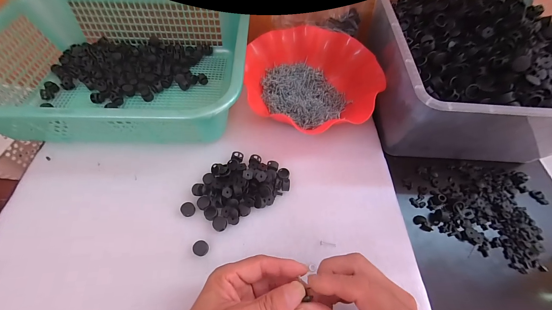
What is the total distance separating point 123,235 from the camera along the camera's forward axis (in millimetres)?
300

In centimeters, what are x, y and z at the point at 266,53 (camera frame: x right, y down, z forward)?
(-1.7, -18.3, 41.8)

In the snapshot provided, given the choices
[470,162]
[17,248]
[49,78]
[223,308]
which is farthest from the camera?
[49,78]

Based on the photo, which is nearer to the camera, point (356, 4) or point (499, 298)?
point (499, 298)

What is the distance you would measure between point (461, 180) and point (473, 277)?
135 millimetres

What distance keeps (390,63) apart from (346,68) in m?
0.084

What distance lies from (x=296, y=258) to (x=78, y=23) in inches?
22.56

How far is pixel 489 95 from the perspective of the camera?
0.268 metres

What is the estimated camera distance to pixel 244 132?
1.233 ft

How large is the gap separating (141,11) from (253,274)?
0.491m

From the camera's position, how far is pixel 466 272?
29.6 centimetres

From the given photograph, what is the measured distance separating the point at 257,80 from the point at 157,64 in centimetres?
18.8

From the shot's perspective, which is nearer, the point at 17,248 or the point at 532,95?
the point at 532,95

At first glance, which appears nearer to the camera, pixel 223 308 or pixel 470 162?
pixel 223 308

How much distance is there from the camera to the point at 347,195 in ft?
1.078

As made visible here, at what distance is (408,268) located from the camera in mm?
277

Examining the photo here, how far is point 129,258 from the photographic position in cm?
28.7

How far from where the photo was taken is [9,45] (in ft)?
1.207

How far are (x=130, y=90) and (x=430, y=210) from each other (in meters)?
0.507

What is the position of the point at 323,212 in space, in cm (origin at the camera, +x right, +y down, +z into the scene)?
(6.5, 7.8, 31.4)

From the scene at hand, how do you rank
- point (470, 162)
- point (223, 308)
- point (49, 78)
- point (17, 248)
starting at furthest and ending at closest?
point (49, 78) → point (470, 162) → point (17, 248) → point (223, 308)

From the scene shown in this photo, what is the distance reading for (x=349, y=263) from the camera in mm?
204

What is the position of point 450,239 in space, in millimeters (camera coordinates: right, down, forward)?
(235, 114, 314)
